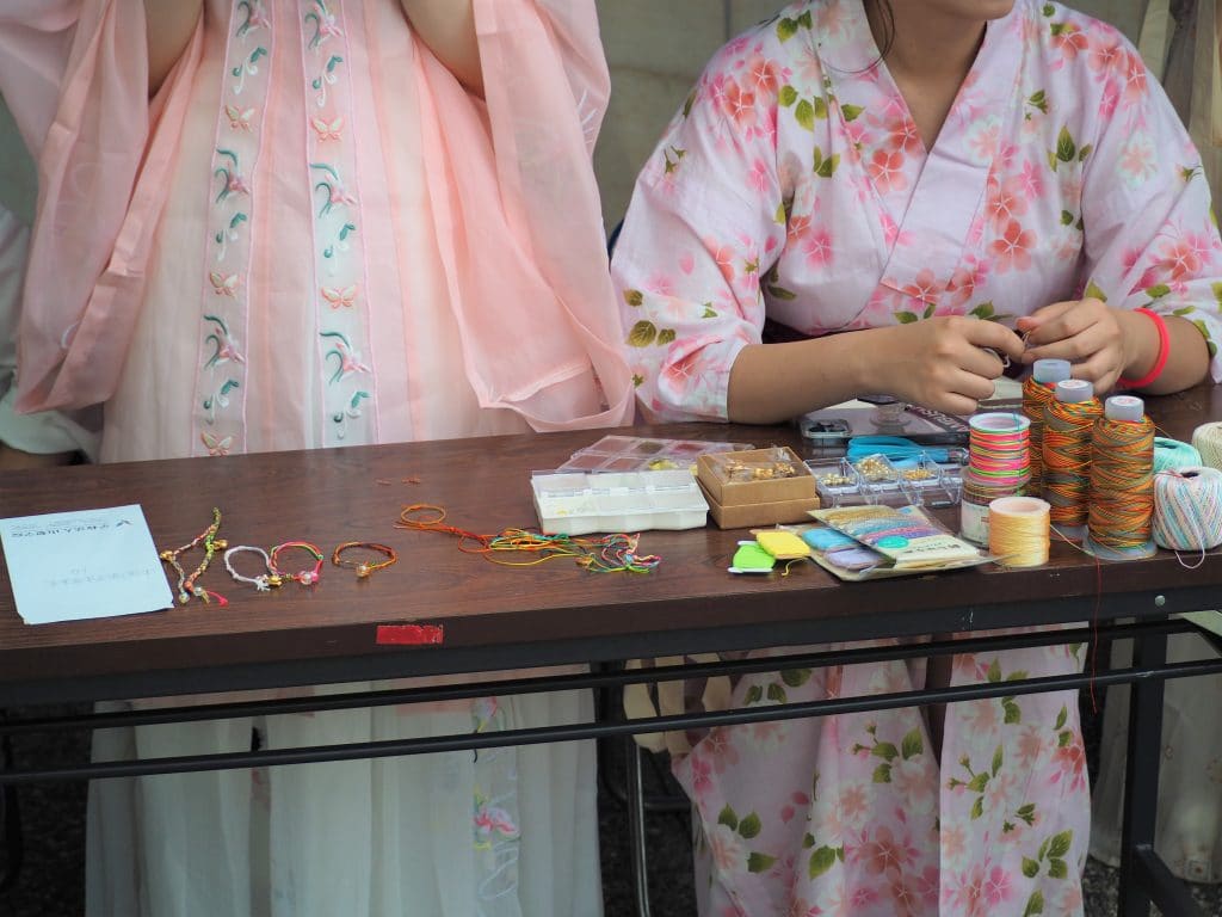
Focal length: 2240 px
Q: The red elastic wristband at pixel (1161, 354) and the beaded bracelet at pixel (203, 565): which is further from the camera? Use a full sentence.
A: For the red elastic wristband at pixel (1161, 354) versus the beaded bracelet at pixel (203, 565), the deeper object is the red elastic wristband.
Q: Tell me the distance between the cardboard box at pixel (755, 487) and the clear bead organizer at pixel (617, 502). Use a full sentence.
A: In the real scene, the cardboard box at pixel (755, 487) and the clear bead organizer at pixel (617, 502) are separated by 0.4 feet, point to point.
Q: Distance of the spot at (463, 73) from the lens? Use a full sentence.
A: The spot at (463, 73) is at a depth of 7.9 feet.
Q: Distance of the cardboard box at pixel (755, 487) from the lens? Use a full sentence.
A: The image puts the cardboard box at pixel (755, 487) at a depth of 6.9 feet.
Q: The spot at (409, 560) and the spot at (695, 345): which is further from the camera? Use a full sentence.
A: Of the spot at (409, 560) and the spot at (695, 345), the more distant from the viewpoint is the spot at (695, 345).
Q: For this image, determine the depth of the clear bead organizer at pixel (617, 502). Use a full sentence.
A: The clear bead organizer at pixel (617, 502) is at a depth of 6.9 feet.
